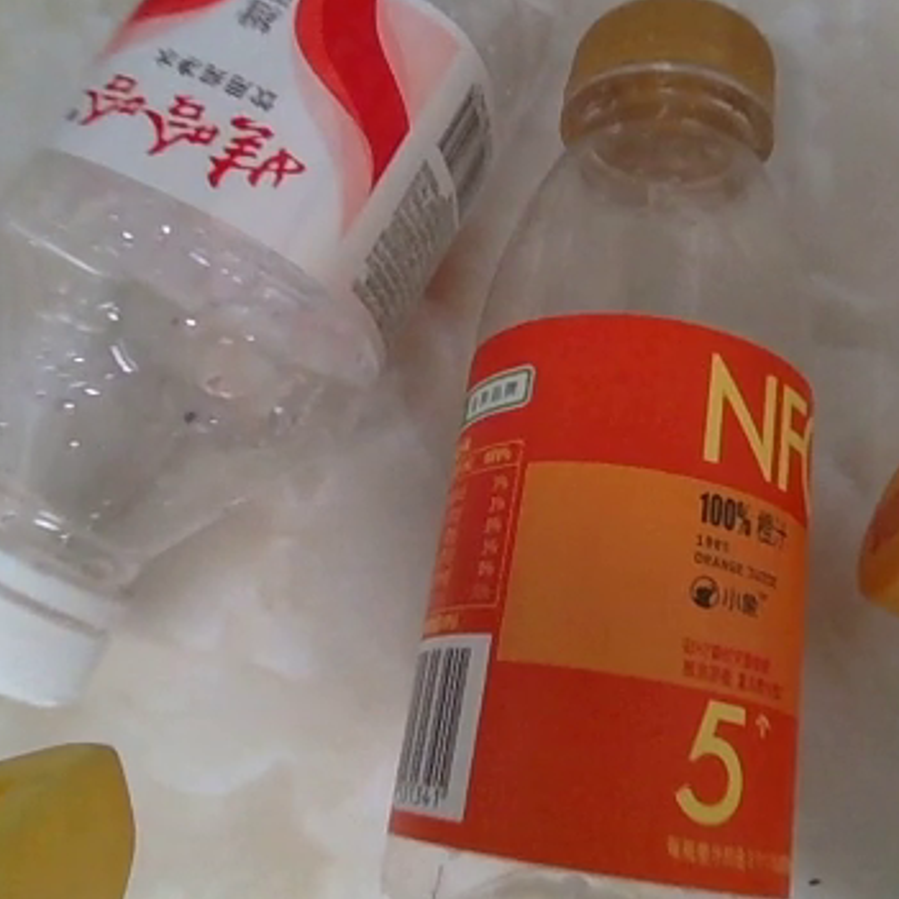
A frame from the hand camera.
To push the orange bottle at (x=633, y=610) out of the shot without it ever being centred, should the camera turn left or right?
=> left
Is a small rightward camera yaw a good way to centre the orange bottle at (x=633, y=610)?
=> yes
